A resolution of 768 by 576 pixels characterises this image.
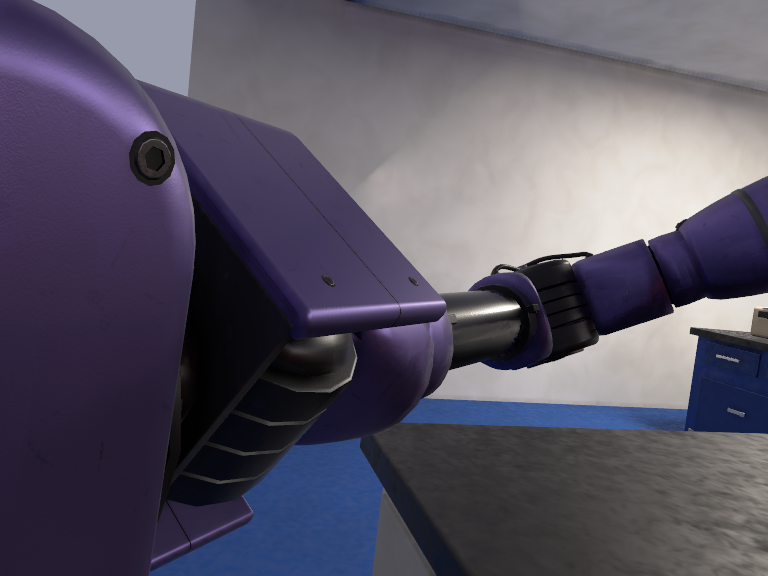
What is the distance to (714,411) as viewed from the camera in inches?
187.71

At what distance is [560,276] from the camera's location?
0.710m

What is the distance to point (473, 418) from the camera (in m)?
4.890

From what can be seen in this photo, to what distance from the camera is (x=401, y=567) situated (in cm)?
115.6

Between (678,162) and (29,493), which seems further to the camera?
(678,162)

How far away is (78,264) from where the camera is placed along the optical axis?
0.514 ft

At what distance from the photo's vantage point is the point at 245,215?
248 millimetres

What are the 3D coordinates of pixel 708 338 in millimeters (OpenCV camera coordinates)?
(2656, 413, 4913)

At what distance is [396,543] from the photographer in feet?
3.931

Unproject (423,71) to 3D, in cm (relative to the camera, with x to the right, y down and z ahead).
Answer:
(33.4, -183.2, 508.0)

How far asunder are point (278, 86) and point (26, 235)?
4977 mm

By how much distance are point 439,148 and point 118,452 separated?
518.6 centimetres

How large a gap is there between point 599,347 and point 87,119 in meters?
6.054

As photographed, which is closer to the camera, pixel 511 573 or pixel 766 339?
pixel 511 573

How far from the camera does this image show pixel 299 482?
324.6cm

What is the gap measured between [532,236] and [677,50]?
197.8cm

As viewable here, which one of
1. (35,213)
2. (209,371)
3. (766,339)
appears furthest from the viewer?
(766,339)

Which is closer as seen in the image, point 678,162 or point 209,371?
point 209,371

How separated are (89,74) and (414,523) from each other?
973 millimetres

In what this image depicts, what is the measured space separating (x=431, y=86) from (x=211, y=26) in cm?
182.5

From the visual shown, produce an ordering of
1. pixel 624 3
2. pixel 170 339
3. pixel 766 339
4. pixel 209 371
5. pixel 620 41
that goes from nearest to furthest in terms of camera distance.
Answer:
pixel 170 339 < pixel 209 371 < pixel 624 3 < pixel 766 339 < pixel 620 41

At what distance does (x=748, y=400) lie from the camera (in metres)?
4.475

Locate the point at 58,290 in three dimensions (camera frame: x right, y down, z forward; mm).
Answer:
(-83, 1, 153)
